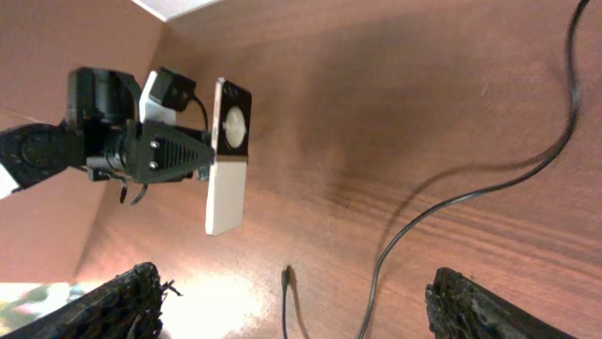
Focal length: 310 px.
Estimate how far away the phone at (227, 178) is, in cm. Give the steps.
Physical size: about 16.0 cm
Edge pixels: (223, 232), (234, 84)
Size in pixels = sqrt((234 - 223)^2 + (232 - 84)^2) = 148 px
Distance from the camera = focal length * physical size / size in pixels = 310 * 16.0 / 148 = 33.5 cm
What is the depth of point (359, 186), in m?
0.375
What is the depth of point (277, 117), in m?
0.503
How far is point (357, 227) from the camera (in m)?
0.362
